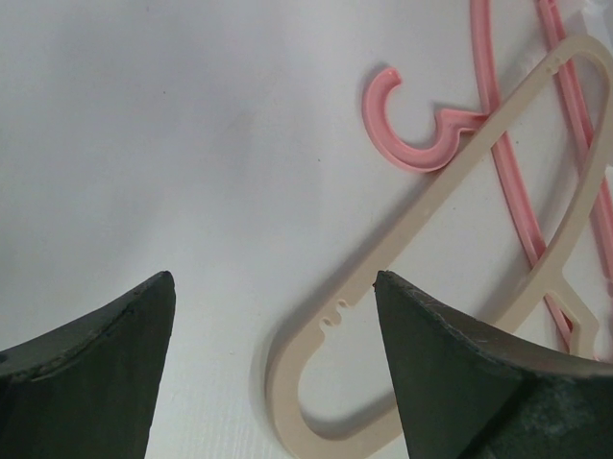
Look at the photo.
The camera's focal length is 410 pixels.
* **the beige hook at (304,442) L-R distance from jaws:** Right: 1.4 cm
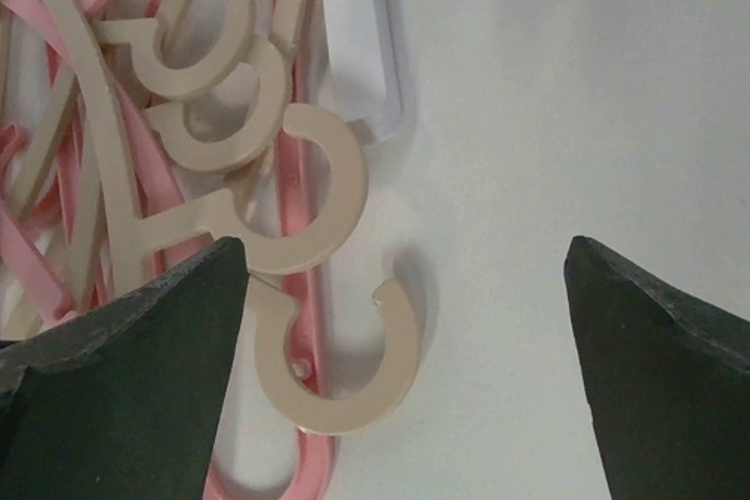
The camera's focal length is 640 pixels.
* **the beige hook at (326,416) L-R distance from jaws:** Left: 3.6 cm
